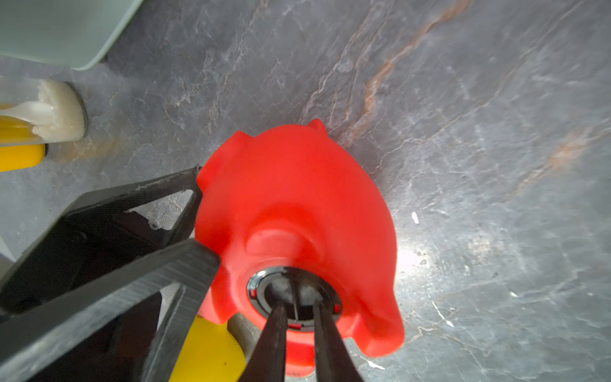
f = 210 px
Q1. Out of the red piggy bank @ x=297, y=205 and point x=453, y=102, which one is the farther away?
A1. Point x=453, y=102.

Q2. Looking from the camera, how much further away is point x=344, y=100 than the round black belly plug @ x=307, y=290?
A2. About 6.3 cm.

Q3. camera to point x=282, y=267 distance pls
A3. About 8.7 cm.

Q4. How far would I have to move to get from the red piggy bank @ x=297, y=205 to point x=115, y=176 in a straight line?
A4. About 29.2 cm.

Q5. What's the straight distance from point x=344, y=100 over to the round black belly plug @ x=307, y=290?
A5. About 12.1 cm.

Q6. How far is point x=58, y=318 from me, looking through this camera?
A6. About 6.5 cm.

Q7. I'd like to know how much farther point x=115, y=176 is than point x=409, y=309 from where the camera is.
A7. About 8.6 cm.

Q8. Determine whether point x=426, y=347 is positioned at a distance of less than 10 cm from the camera. Reply YES or NO.
A8. NO.

